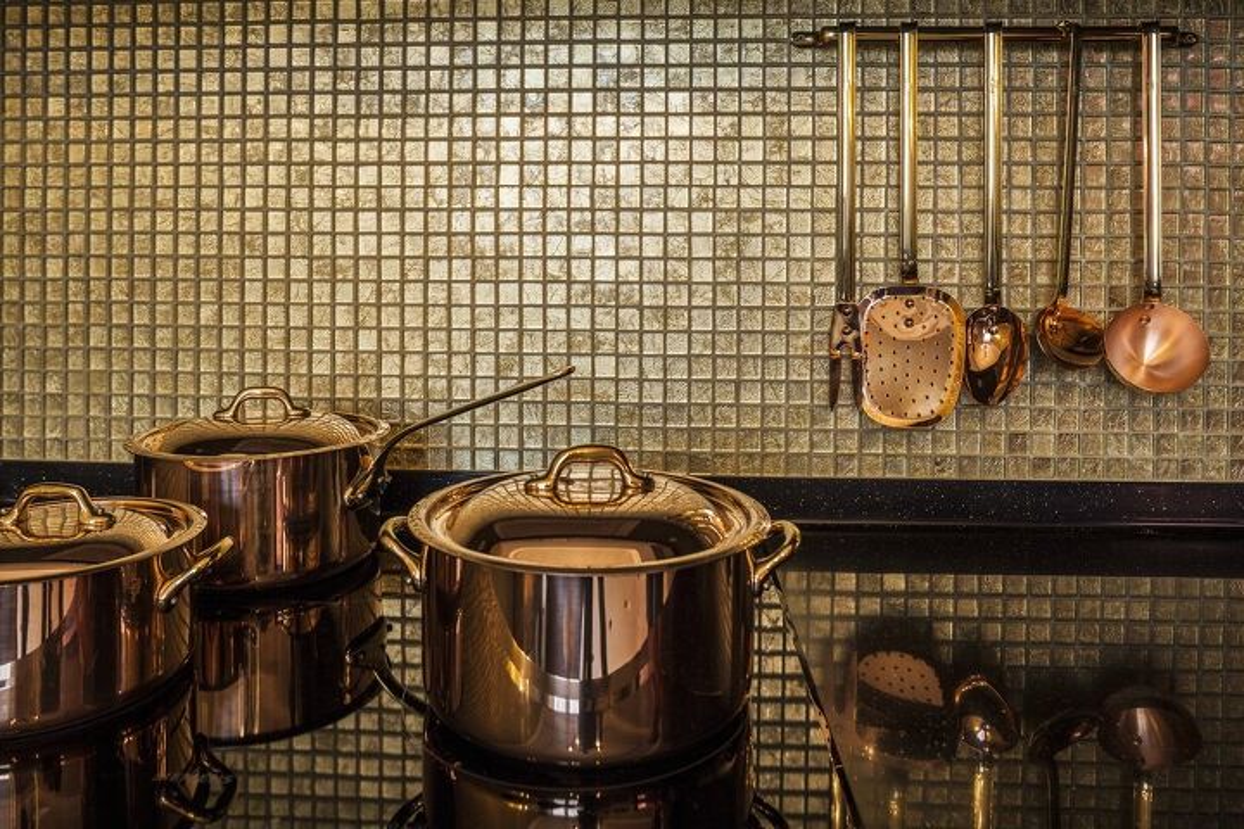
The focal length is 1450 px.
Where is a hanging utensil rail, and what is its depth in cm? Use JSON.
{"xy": [1009, 33], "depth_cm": 135.6}
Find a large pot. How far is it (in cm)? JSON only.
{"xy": [282, 480], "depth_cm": 119.2}
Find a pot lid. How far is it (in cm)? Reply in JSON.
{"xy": [590, 518], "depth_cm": 99.2}
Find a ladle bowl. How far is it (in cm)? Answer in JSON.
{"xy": [1156, 348], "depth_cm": 135.4}
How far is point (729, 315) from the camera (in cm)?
140.4
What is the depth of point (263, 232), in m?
1.430
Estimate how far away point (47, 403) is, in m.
1.459
